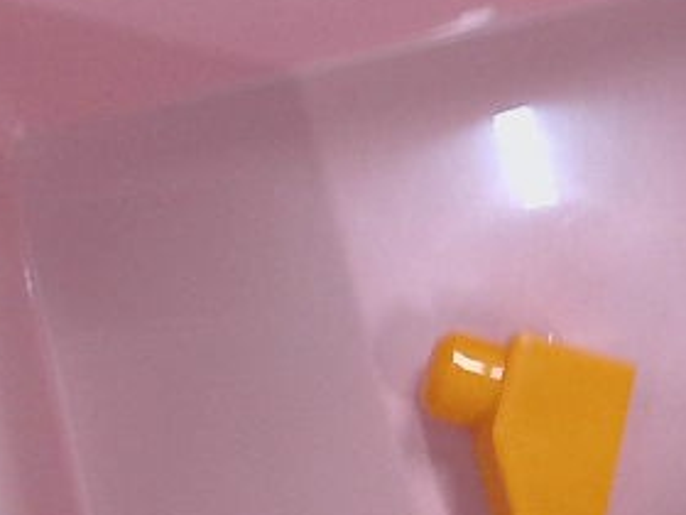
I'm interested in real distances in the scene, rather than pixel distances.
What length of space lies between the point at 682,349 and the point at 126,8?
8.07 inches

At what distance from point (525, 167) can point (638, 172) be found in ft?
0.129

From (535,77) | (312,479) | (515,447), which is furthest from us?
(535,77)

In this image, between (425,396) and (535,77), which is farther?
(535,77)

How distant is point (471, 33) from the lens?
1.271 feet

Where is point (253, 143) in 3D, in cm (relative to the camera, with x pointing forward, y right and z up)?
(37.1, -2.9, 3.7)

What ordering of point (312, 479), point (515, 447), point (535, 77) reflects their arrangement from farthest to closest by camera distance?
point (535, 77), point (312, 479), point (515, 447)

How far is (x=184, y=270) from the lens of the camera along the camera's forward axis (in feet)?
1.178

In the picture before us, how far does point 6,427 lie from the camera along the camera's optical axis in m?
0.266

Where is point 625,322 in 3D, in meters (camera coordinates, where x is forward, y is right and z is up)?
(0.371, 0.093, -0.021)

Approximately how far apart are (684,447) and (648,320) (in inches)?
1.68

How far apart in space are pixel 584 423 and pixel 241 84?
15.4cm

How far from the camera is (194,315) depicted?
14.02 inches

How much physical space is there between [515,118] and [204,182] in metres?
0.106

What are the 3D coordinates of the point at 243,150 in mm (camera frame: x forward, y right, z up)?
(371, -32, 34)

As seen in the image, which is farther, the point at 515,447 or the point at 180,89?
the point at 180,89

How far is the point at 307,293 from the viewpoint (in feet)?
1.187

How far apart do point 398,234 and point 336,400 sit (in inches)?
2.27

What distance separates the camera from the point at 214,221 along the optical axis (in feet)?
1.195

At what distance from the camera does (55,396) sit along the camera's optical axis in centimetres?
34.3

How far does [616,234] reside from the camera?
378 mm

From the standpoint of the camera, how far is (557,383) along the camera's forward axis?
0.331 meters
